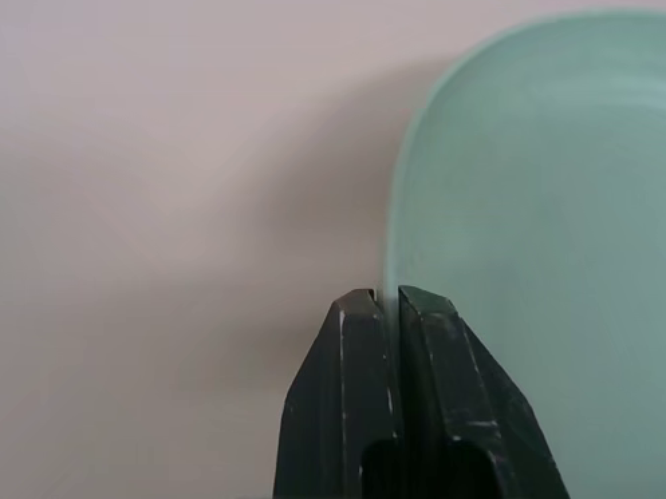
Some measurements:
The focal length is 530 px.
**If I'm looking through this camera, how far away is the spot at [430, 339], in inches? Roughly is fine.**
3 in

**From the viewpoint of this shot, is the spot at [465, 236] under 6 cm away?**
No

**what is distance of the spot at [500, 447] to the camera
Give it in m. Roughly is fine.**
0.06 m

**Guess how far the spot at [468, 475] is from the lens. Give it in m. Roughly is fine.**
0.06 m

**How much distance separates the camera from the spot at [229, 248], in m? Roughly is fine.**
0.14 m

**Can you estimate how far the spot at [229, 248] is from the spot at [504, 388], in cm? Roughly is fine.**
9 cm

